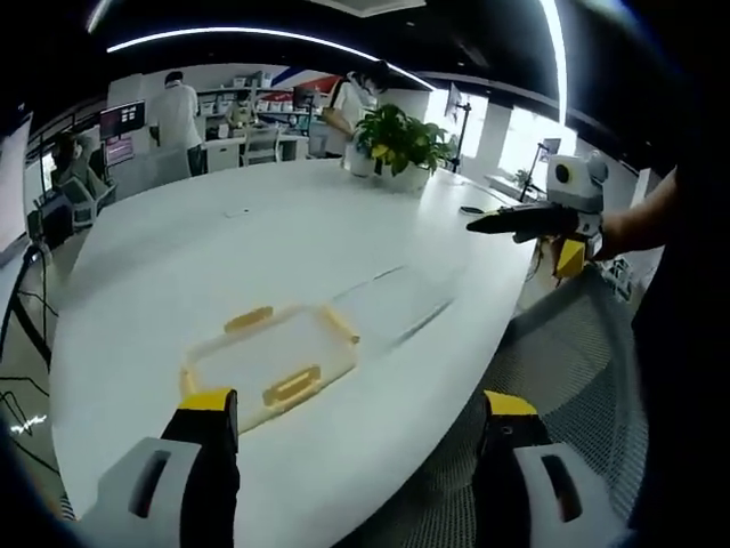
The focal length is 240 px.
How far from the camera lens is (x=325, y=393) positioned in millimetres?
220

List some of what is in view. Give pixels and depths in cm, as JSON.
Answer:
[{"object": "potted plant", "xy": [400, 144], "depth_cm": 74.0}, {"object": "white table", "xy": [207, 251], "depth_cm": 37.7}]

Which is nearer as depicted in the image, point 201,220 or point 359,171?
point 201,220

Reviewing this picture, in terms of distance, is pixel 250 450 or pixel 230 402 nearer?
pixel 230 402

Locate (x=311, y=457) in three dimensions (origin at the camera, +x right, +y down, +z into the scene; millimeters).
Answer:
(-43, 150, 165)

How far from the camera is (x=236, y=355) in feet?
0.757

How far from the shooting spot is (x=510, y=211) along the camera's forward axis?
0.835 feet

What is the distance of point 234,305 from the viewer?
0.290 m

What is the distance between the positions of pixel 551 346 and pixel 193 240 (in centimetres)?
65.1

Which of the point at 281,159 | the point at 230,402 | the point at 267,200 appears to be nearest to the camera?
the point at 230,402

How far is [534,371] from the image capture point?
24.7 centimetres

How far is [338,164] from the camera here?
1168 mm

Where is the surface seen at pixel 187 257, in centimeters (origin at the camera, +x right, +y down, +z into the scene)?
(-31.5, -4.5, 35.3)

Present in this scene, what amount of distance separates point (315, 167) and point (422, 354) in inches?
40.74

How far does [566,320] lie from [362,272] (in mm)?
335

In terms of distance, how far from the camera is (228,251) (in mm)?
386

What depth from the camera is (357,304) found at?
33.1cm

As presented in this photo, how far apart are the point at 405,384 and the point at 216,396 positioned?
0.202 m
